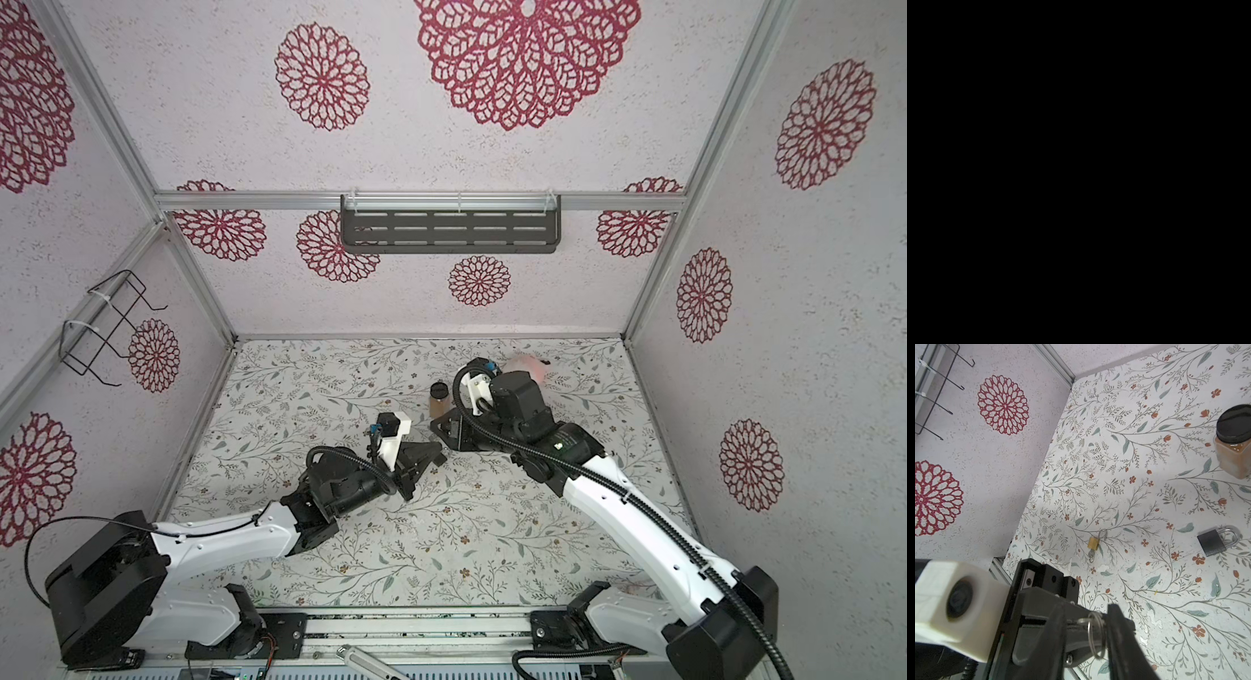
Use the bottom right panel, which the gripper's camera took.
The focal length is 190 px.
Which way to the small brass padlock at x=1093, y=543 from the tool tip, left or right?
right

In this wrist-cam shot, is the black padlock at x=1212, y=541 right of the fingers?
yes

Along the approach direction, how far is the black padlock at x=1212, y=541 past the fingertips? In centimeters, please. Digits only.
17

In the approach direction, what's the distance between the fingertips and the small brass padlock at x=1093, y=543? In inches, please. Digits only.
11

